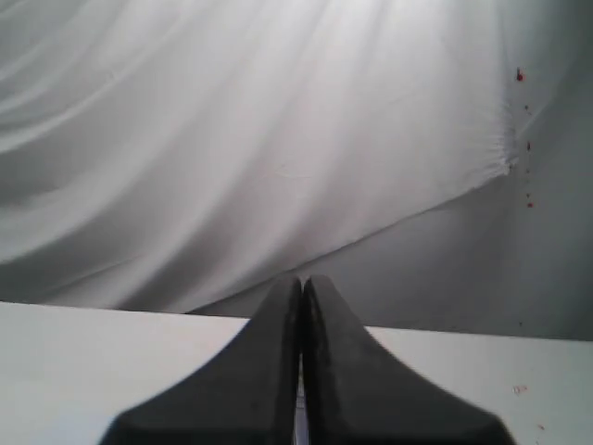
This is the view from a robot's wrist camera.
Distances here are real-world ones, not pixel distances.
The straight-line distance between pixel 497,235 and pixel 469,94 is 295mm.
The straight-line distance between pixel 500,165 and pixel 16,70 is 1124mm.
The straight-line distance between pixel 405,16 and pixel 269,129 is 356mm.
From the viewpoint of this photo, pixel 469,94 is 905mm away.
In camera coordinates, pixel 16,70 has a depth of 1109mm.
